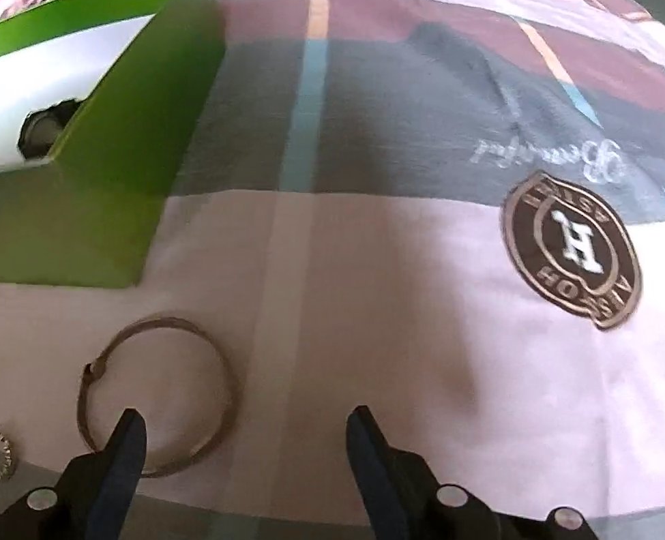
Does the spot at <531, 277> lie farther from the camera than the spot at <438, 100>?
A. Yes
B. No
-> B.
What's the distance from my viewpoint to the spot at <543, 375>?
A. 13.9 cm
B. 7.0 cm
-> A.
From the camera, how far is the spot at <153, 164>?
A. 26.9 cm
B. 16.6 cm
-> B.
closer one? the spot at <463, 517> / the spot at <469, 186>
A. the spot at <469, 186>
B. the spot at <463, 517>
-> B.
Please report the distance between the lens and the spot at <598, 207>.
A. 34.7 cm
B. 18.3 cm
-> B.
